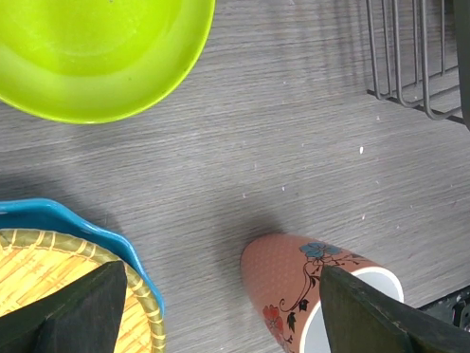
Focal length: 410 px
If the lime-green plate near (79, 55) were picked up and set down at the pink floral mug, which way would it have moved across the image: left or right? Right
For moving the lime-green plate near (79, 55) to the pink floral mug, state the direction in the image: up or down. Down
